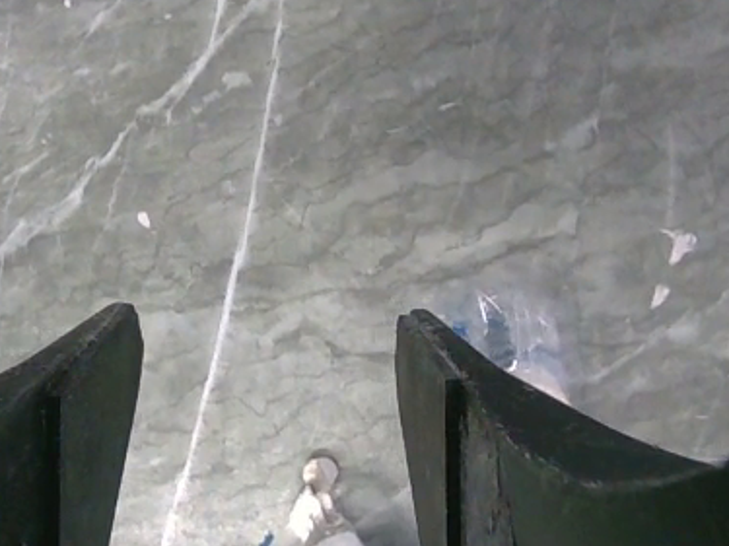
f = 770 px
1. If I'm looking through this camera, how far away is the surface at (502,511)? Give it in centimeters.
It's roughly 8 centimeters from the lens.
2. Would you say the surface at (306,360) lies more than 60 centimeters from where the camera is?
no
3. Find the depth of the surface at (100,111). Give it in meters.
The depth is 0.24 meters.
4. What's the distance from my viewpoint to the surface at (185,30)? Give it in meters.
Maybe 0.24 meters.
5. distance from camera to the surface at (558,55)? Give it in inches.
The surface at (558,55) sits about 9 inches away.
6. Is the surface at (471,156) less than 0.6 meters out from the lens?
yes
